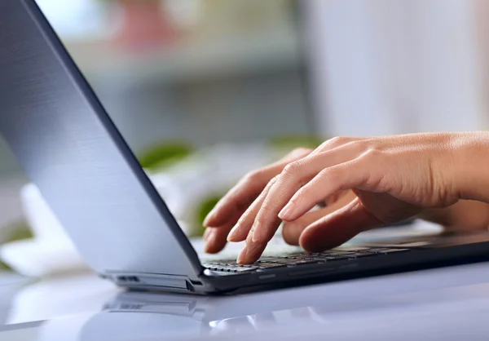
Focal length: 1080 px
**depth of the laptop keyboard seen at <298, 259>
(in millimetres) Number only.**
579

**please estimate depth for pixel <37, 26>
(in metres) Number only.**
0.537

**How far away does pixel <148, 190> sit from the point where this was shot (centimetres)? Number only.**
52.2

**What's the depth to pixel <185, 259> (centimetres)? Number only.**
53.7

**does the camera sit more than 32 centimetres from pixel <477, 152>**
Yes.

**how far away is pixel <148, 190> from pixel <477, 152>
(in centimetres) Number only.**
20.4

